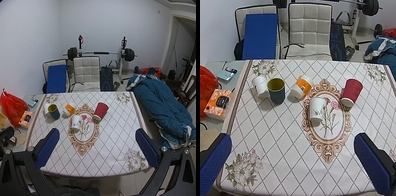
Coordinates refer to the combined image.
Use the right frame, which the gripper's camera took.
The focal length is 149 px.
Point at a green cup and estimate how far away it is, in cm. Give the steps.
Pixel: (276, 90)
Edge pixels: (275, 77), (276, 104)
Span in the image = √((276 - 275)² + (104 - 77)²) = 27 px
Actual span ≈ 11.9 cm
Depth = focal length × actual span / span in the image = 149 × 11.9 / 27 = 65.7 cm
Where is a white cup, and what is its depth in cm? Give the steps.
Pixel: (259, 86)
Edge pixels: (257, 76), (266, 97)
Span in the image = √((266 - 257)² + (97 - 76)²) = 23 px
Actual span ≈ 10.5 cm
Depth = focal length × actual span / span in the image = 149 × 10.5 / 23 = 68.0 cm
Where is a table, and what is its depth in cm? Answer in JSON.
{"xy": [339, 187], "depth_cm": 44.0}
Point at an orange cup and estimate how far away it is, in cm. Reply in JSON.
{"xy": [302, 87], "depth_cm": 64.4}
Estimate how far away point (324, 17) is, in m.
1.232
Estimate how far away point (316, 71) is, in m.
0.790
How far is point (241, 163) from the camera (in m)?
0.503
